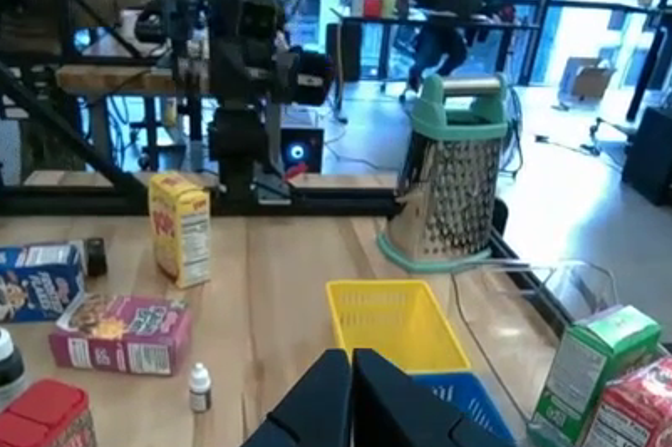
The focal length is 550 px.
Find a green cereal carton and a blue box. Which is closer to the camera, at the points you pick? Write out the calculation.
Green cereal carton: at (610, 340), depth ≈ 40.6 cm
Blue box: at (19, 282), depth ≈ 55.9 cm
Comparison: 40.6 < 55.9
Answer: green cereal carton
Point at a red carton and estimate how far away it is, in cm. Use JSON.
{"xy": [656, 405], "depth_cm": 35.0}
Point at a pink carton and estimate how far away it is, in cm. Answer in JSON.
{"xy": [119, 332], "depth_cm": 51.8}
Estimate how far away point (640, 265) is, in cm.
256.4
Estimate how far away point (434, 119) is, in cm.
64.3
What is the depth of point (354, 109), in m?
3.93
